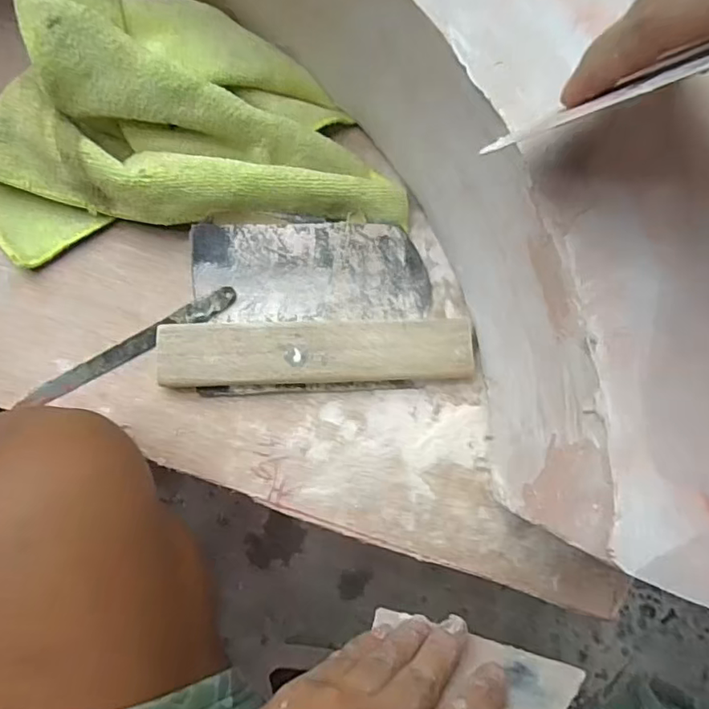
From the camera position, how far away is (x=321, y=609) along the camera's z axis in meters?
0.612

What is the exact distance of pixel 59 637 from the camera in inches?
9.10

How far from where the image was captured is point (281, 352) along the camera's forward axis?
34.6 centimetres

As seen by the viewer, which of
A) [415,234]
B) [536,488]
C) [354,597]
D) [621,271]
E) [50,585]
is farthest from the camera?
[354,597]

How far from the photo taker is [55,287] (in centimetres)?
34.0

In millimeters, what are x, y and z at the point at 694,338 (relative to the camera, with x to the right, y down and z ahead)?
(146, -8, 259)

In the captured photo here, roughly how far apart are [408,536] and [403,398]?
87 mm

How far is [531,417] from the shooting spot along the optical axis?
317mm

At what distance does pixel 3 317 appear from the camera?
1.093 ft

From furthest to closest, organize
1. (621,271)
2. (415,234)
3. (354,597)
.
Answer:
(354,597)
(415,234)
(621,271)

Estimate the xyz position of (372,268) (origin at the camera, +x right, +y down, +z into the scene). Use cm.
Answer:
(1.2, -5.7, 37.1)

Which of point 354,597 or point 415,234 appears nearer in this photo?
point 415,234

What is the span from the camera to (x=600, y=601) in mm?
385

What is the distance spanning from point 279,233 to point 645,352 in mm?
212

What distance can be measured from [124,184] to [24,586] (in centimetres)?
21.2

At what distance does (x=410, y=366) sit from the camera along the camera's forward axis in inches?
14.40

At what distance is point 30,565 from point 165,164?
219mm

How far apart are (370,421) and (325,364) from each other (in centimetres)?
5.1

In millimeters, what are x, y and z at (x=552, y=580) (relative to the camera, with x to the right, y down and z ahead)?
(125, 142, 383)

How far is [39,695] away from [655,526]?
0.260m

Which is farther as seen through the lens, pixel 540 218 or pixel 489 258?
pixel 489 258

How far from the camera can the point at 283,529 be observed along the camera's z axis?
2.021 ft
